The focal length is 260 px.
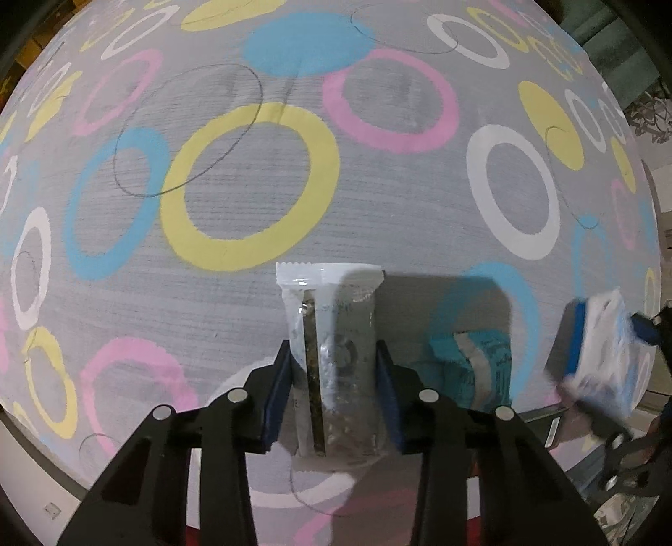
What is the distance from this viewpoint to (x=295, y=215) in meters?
0.125

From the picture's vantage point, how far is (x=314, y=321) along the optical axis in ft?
0.356

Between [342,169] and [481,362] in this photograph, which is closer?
[481,362]

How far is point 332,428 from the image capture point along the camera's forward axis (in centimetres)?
10.4

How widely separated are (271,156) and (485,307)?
0.149 m

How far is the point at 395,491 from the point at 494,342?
0.363ft

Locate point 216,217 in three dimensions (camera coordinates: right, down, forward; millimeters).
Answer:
(-61, -33, 121)

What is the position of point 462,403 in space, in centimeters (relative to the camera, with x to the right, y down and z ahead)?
(6.4, 6.1, 10.7)

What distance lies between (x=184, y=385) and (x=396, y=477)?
0.439 feet

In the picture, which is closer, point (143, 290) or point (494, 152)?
point (143, 290)

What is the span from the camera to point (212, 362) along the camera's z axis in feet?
0.380

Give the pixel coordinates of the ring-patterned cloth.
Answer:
[251,177]

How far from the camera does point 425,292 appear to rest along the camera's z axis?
130 mm

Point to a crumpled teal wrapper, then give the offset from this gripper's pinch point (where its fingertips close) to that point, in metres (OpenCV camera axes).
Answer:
[474, 370], offset (0.068, 0.007, -0.025)

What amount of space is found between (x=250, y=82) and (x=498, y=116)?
18.8cm

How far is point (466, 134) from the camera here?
13.9 cm

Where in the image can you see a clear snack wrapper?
(331, 336)

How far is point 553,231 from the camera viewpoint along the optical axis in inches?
5.65

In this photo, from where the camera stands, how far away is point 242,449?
6.1 centimetres
